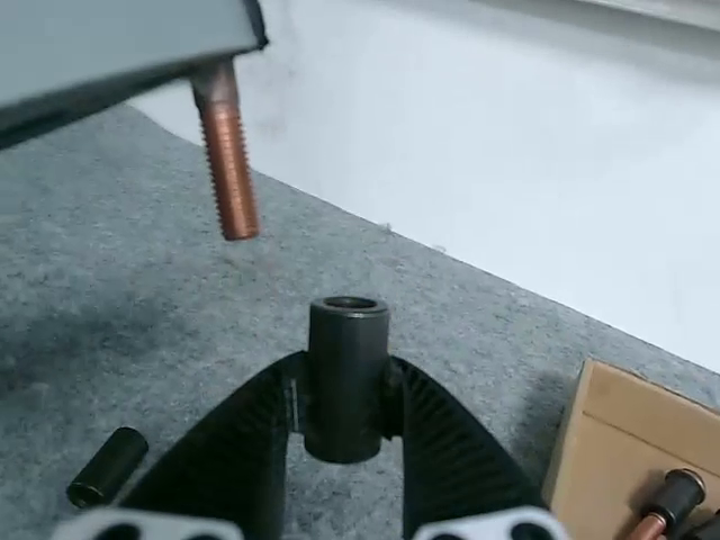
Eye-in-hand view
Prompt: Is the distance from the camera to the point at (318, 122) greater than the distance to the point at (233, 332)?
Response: yes

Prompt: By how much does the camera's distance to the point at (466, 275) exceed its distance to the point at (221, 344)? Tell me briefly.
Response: By about 0.158 m.

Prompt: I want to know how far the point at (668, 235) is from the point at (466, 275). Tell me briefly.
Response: About 0.170 m apart.

